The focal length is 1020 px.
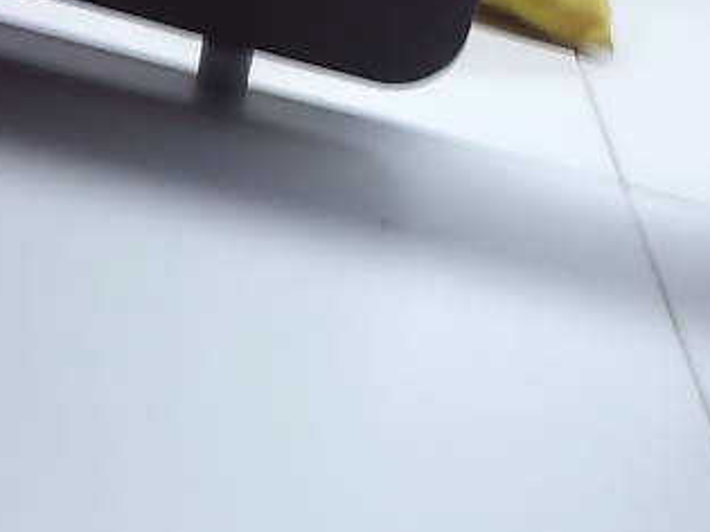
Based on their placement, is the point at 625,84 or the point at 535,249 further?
the point at 625,84

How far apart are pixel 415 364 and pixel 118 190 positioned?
132 millimetres

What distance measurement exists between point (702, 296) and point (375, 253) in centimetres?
14.5

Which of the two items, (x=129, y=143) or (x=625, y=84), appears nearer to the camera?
(x=129, y=143)

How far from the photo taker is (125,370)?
0.987ft

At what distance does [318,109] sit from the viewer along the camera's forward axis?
0.492 m

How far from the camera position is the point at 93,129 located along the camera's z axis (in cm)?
42.0

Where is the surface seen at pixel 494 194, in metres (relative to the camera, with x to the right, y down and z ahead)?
(0.063, -0.032, 0.461)

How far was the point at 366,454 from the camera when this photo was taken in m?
0.295

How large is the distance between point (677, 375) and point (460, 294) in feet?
0.278

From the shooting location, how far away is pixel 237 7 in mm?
450

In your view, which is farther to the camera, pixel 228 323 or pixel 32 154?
pixel 32 154

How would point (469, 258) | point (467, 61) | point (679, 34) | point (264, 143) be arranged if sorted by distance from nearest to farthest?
point (469, 258), point (264, 143), point (467, 61), point (679, 34)

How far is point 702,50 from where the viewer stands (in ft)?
2.438

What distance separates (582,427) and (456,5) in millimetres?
203

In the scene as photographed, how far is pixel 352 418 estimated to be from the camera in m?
0.307

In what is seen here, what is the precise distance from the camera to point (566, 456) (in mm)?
315

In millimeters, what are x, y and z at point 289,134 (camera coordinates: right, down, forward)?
(-29, -59, 461)

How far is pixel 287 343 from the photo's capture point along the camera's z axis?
1.085 ft

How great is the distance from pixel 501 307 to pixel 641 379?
0.187 feet

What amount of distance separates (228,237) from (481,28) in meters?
0.340

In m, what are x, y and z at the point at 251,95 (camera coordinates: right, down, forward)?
(-0.048, -0.079, 0.485)

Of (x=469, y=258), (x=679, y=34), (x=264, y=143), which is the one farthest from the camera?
(x=679, y=34)
